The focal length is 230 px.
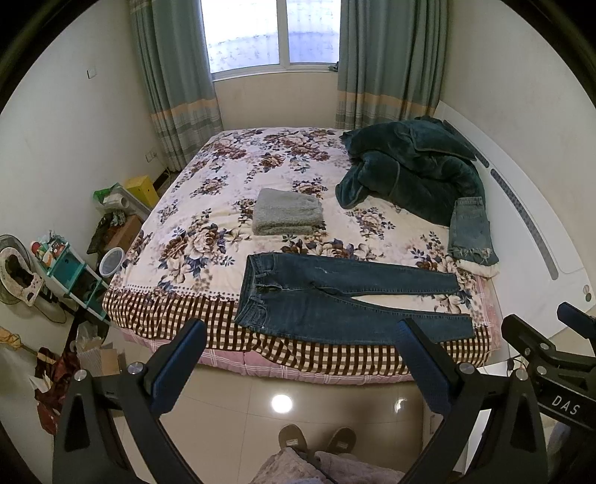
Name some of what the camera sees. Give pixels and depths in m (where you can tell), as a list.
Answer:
- dark green blanket (410, 168): 1.002 m
- folded grey towel (287, 212): 0.951 m
- white headboard (529, 209)
- bed (224, 175): 1.323 m

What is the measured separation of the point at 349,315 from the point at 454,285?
0.497 metres

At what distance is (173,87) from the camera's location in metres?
1.519

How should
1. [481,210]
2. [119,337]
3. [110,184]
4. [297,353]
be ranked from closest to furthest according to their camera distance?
[297,353], [481,210], [119,337], [110,184]

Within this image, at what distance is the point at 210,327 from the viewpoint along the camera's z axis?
715 mm

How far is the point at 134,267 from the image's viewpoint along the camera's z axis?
0.897 meters

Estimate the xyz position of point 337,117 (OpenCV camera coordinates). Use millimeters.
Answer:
(343, -1185, 1761)

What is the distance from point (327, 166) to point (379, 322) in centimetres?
98.3

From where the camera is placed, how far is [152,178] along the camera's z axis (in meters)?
2.099

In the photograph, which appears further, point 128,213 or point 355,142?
point 128,213

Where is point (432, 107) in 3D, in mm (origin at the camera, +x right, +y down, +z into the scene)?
(1166, -1251, 1441)

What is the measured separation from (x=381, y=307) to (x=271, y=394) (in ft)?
2.265

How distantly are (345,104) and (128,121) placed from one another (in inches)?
82.69

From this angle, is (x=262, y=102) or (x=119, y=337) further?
(x=262, y=102)

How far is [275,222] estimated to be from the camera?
0.932 m

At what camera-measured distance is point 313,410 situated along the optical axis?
35.36 inches

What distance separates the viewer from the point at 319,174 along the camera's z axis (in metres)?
1.279

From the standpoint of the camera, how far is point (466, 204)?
91.4 cm
